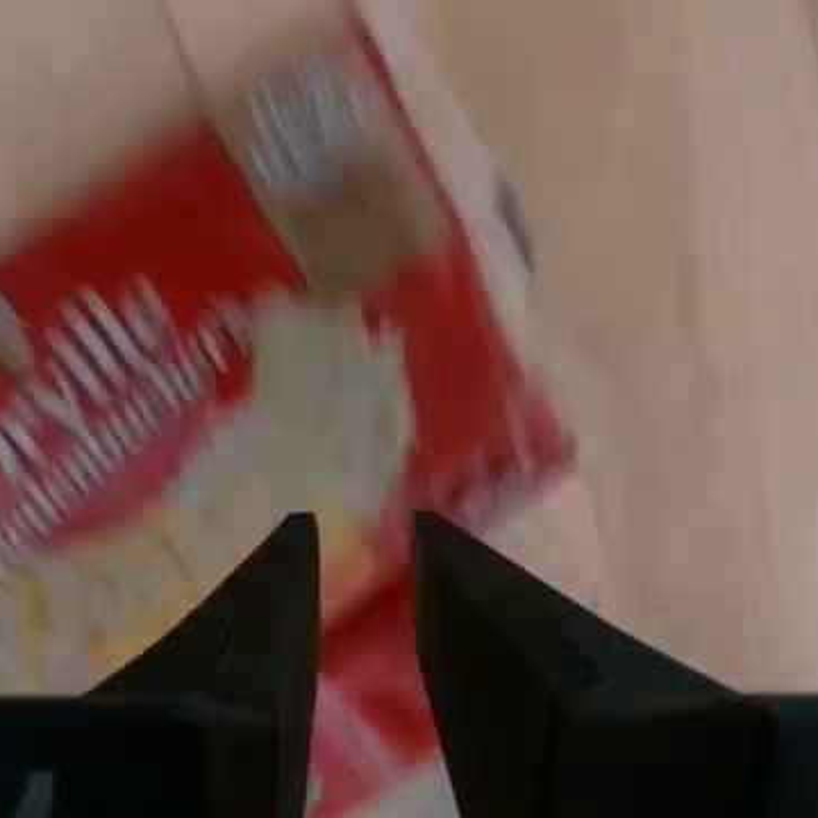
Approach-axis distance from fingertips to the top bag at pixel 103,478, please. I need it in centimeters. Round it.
3 centimeters.
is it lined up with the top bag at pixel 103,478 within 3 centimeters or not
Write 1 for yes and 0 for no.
0
